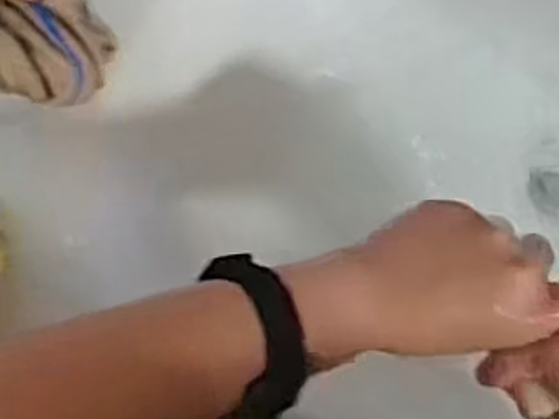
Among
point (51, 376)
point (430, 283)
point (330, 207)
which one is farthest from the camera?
point (330, 207)

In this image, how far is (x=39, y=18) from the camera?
0.512 metres

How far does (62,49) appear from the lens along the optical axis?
0.514 m

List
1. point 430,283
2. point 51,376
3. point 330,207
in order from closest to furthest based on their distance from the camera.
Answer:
point 51,376 → point 430,283 → point 330,207

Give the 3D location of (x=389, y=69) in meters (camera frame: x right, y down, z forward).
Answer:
(0.073, -0.095, 0.674)

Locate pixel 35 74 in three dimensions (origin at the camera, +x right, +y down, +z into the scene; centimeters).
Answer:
(-13.0, -7.2, 50.8)

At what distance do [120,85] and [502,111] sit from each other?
0.263 m

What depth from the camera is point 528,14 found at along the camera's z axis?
674 millimetres

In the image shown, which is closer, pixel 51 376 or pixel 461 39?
pixel 51 376

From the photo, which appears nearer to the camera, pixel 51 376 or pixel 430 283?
pixel 51 376

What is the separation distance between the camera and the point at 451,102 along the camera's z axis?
0.682 meters

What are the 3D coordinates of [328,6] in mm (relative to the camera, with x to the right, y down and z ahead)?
(31, -134, 654)

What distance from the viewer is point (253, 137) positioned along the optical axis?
65.3 centimetres

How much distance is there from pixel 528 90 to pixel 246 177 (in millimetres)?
199

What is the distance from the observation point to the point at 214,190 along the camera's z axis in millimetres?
642

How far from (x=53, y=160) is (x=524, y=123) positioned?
321mm

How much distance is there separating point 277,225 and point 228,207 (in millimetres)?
37

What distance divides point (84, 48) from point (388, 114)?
23.6 cm

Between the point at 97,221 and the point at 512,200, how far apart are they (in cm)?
28.8

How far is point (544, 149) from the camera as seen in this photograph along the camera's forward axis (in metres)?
0.693

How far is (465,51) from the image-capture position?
26.71 inches

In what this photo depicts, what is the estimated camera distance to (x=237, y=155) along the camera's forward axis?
64.9cm
